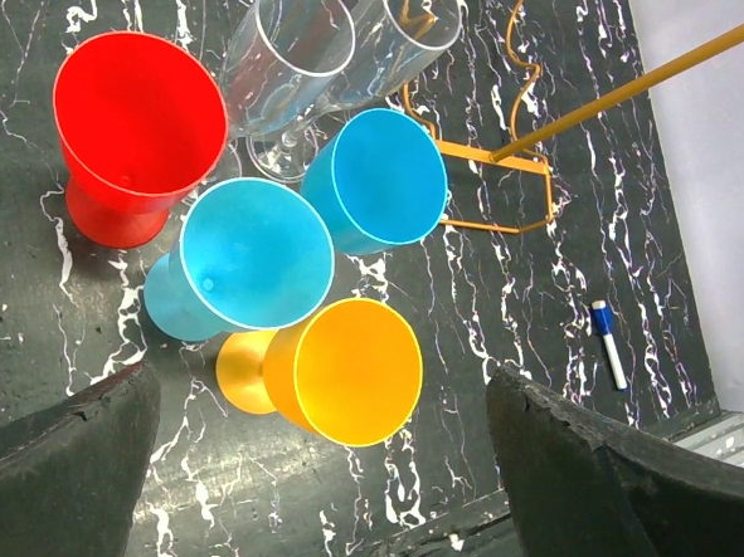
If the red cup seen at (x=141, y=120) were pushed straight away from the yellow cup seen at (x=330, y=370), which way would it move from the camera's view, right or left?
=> left
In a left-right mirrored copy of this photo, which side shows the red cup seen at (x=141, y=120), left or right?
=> right
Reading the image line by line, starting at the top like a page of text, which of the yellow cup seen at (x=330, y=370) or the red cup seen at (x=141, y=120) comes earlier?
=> the red cup
